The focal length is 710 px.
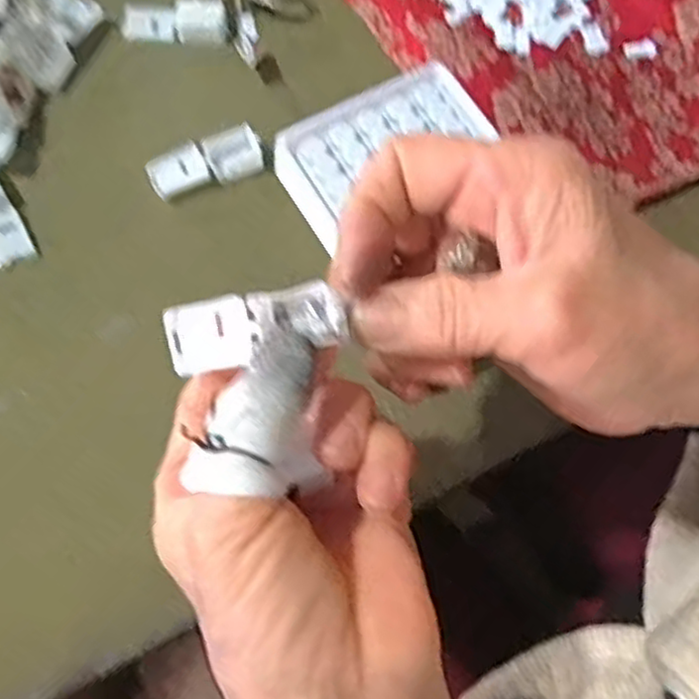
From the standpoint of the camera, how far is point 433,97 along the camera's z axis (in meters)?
0.357

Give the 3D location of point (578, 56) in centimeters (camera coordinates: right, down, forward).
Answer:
(12.4, -15.8, 39.2)

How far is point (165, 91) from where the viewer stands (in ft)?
1.282

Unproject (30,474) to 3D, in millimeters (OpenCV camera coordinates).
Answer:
(-139, 55, 313)

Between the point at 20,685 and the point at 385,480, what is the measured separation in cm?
18.4

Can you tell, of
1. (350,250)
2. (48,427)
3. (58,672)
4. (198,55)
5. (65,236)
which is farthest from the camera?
(198,55)

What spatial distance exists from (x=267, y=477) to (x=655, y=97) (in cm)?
32.0

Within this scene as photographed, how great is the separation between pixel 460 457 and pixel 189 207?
0.603 ft

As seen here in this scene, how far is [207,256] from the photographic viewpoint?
0.360 m

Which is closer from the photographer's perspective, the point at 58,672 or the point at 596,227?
the point at 596,227

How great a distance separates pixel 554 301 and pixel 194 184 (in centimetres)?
23.7

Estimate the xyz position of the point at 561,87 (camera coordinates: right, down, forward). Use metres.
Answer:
(0.112, -0.138, 0.383)

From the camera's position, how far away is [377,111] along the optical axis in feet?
1.165

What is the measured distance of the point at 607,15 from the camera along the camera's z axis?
0.403 metres

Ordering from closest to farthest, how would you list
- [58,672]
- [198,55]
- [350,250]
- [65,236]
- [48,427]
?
[350,250] → [58,672] → [48,427] → [65,236] → [198,55]

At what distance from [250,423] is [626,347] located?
98mm

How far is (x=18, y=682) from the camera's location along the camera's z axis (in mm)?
276

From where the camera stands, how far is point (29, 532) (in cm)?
30.3

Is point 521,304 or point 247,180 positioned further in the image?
point 247,180

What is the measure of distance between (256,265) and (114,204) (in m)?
0.078

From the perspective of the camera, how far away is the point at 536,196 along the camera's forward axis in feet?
0.616

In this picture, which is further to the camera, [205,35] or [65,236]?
[205,35]

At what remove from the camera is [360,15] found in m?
0.409
